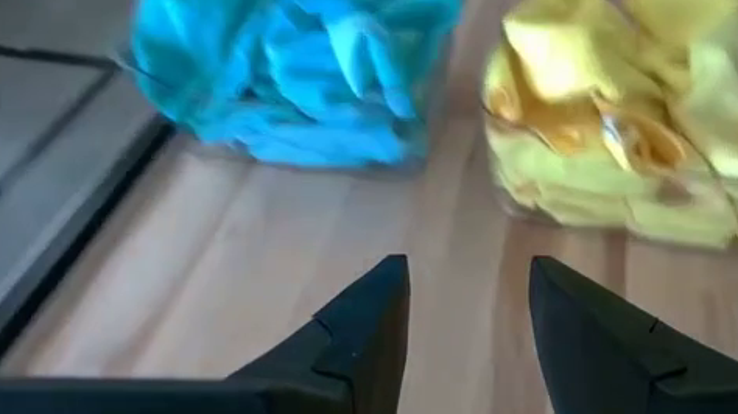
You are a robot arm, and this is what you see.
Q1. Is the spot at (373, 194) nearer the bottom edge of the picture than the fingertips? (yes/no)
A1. No.

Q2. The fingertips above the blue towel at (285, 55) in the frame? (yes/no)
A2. No.

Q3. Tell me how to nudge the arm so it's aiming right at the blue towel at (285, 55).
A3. Go 109 mm left and 28 mm up.

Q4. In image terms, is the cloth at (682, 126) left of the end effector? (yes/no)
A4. no

